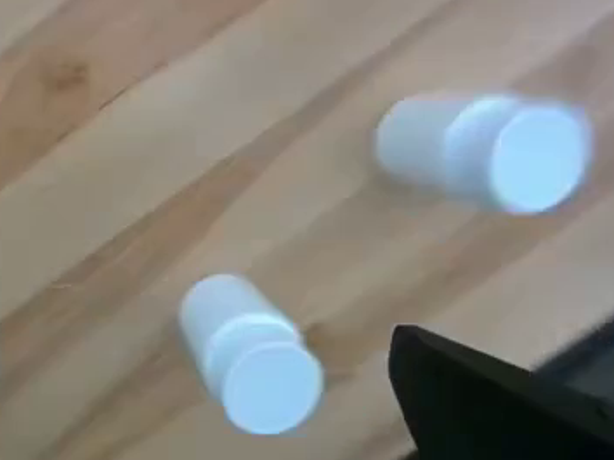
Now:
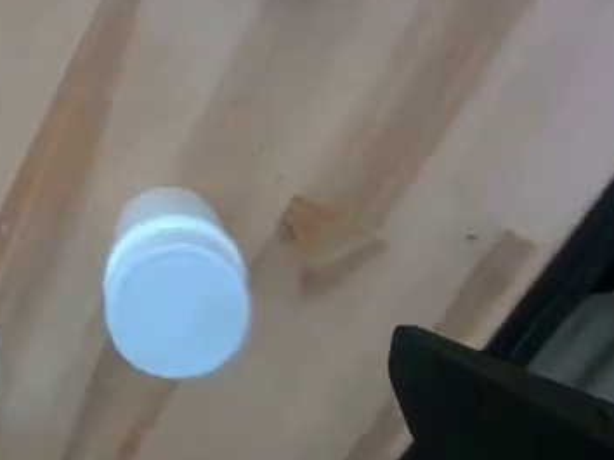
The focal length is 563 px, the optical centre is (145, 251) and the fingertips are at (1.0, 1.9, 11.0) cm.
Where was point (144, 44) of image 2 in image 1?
[274, 177]
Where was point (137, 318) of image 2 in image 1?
[246, 389]
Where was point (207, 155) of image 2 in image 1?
[275, 270]
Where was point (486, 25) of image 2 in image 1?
[477, 266]
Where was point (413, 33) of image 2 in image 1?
[436, 252]
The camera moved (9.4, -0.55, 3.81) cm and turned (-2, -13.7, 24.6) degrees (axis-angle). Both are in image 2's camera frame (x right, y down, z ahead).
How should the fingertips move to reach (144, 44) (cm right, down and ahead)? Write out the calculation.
In image 1: (274, 177)
Lens distortion: small
With the camera's turn undone = (274, 177) rotated by (2, 13.7, -24.6) degrees = (371, 69)
Parallax in x = 371 - 144 = 227 px
Pixels from centre = 371 - 145 = 226 px
Depth = (focal length * move right - pixels from centre * move ahead) / parallax = (563 * 9.4 - 226 * 3.81) / 227 = (5292.2 - 861.06) / 227 = 4431.14 / 227 = 19.5 cm
Right of the camera = (x - centre x) * depth / focal length = (144 - 145) * 19.5 / 563 = 0.0 cm
Down from the camera = (y - centre y) * depth / focal length = (44 - 251) * 19.5 / 563 = -7.2 cm
From the fingertips = (right, down, depth) - fingertips = (0.0, -7.2, 19.5) - (1.0, 1.9, 11.0) = (-1.0, -9.1, 8.5) cm
If I closed now, would that point be between the fingertips? no
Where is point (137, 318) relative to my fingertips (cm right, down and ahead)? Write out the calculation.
In image 1: (246, 389)
Lens distortion: small
With the camera's turn undone = (246, 389) rotated by (2, 13.7, -24.6) degrees = (439, 291)
Parallax in x = 439 - 137 = 302 px
Pixels from centre = 439 - 145 = 294 px
Depth = (focal length * move right - pixels from centre * move ahead) / parallax = (563 * 9.4 - 294 * 3.81) / 302 = (5292.2 - 1120.14) / 302 = 4172.06 / 302 = 13.8 cm
Right of the camera = (x - centre x) * depth / focal length = (137 - 145) * 13.8 / 563 = -0.2 cm
Down from the camera = (y - centre y) * depth / focal length = (318 - 251) * 13.8 / 563 = 1.6 cm
From the fingertips = (right, down, depth) - fingertips = (-0.2, 1.6, 13.8) - (1.0, 1.9, 11.0) = (-1.2, -0.3, 2.8) cm
If I closed now, would that point be between the fingertips? no
